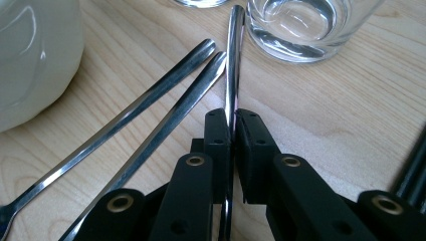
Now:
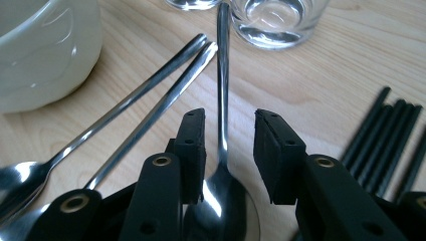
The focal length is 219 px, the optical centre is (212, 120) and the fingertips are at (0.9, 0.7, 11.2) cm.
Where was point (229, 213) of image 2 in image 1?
out of view
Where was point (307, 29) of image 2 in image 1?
[338, 44]
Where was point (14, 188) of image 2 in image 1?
out of view
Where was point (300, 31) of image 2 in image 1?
[330, 46]
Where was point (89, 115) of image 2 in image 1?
[67, 142]
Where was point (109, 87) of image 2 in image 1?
[92, 104]
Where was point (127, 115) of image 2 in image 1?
[114, 143]
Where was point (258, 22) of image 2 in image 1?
[278, 28]
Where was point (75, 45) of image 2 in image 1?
[44, 56]
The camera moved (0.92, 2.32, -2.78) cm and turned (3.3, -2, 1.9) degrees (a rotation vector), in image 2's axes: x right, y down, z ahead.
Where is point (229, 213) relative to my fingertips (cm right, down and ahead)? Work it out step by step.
Match in image 1: out of view, so can't triangulate
Depth ≈ 11.1 cm
Right of the camera = (x − centre x) × depth / focal length = (229 − 212) × 11.1 / 219 = 0.9 cm
Down from the camera = (y − centre y) × depth / focal length = (213 − 120) × 11.1 / 219 = 4.7 cm
Offset = (right, down, depth) − fingertips = (0.9, 4.7, 11.1) − (0.9, 0.7, 11.2) = (0.0, 4.0, -0.1) cm
Between the fingers? no
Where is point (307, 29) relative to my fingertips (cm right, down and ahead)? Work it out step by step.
Match in image 1: (338, 44)
Lens distortion: small
With the camera's turn undone = (338, 44) rotated by (-3.3, 2, -1.9) degrees = (343, 52)
Shift in x = 343 − 307 = 36 px
Pixels from centre = 343 − 212 = 131 px
Depth = (focal length × move right − pixels from centre × move ahead) / shift = (219 × 0.92 − 131 × (-2.78)) / 36 = (201.48 − (-364.18)) / 36 = 565.66 / 36 = 15.7 cm
Right of the camera = (x − centre x) × depth / focal length = (307 − 212) × 15.7 / 219 = 6.8 cm
Down from the camera = (y − centre y) × depth / focal length = (29 − 120) × 15.7 / 219 = -6.5 cm
Offset = (right, down, depth) − fingertips = (6.8, -6.5, 15.7) − (0.9, 0.7, 11.2) = (5.9, -7.2, 4.5) cm
Between the fingers? no
